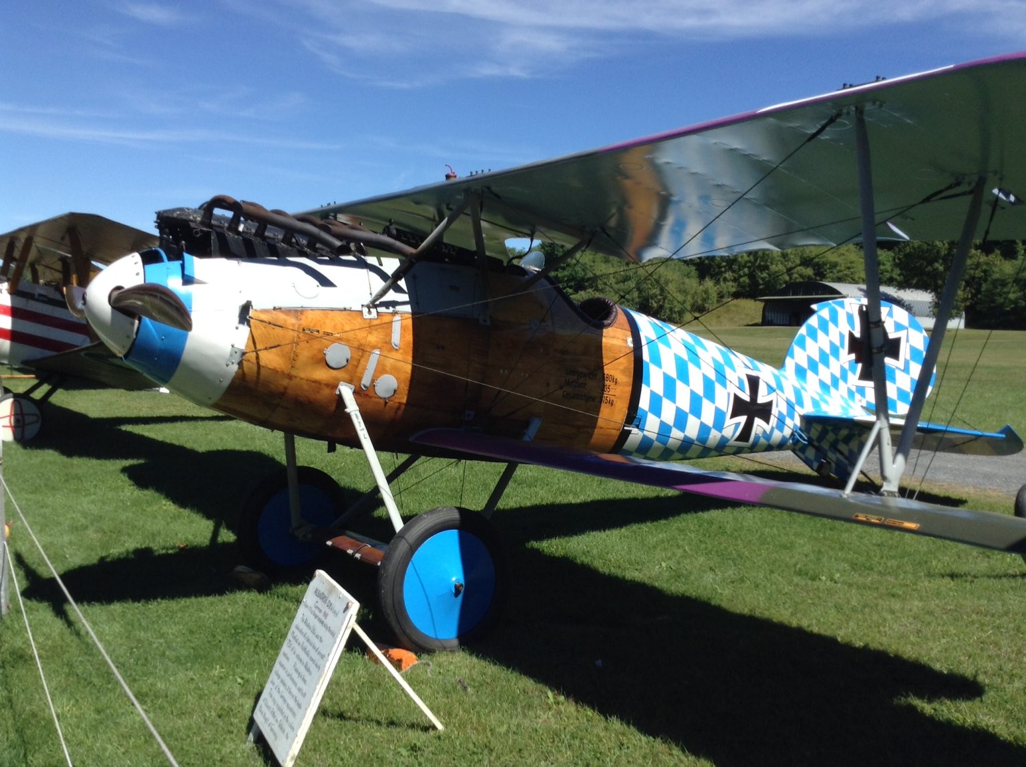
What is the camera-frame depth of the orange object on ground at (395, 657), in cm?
435.9
